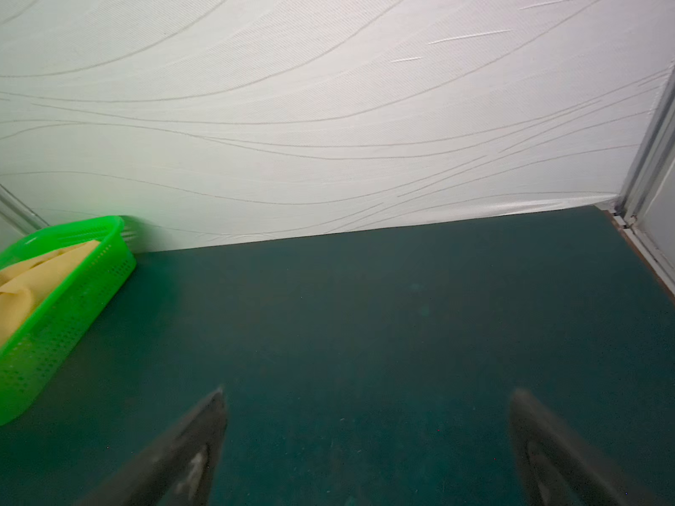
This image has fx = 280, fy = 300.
Prompt: how far apart the surface at (656, 174) and the surface at (144, 131)
[1] 15.0 in
[2] 30.8 in
Response: [2]

Prompt: What depth would a depth sensor at the camera report for the surface at (203, 316)?
[1] 6.8 in
[2] 11.7 in
[3] 20.1 in
[4] 34.7 in
Response: [3]

Prompt: Can you see whether the surface at (207, 234) or the surface at (86, 406) is farther from the camera?
[1] the surface at (207, 234)
[2] the surface at (86, 406)
Response: [1]

Prompt: Give the depth of the surface at (144, 131) relative to the camera.
[1] 11.9 in
[2] 19.5 in
[3] 7.2 in
Response: [2]

Prompt: what depth is the surface at (422, 169) at
[1] 18.0 in
[2] 29.8 in
[3] 49.5 in
Response: [1]

Prompt: camera to the surface at (656, 174) distance pls
[1] 14.0 in
[2] 22.4 in
Response: [1]

Prompt: Estimate the distance from the camera to the surface at (462, 63).
[1] 7.7 in
[2] 13.6 in
Response: [2]

Prompt: The surface at (207, 234) from the surface at (462, 63), distance?
[1] 37.0 in
[2] 21.9 in
[3] 13.0 in
Response: [2]

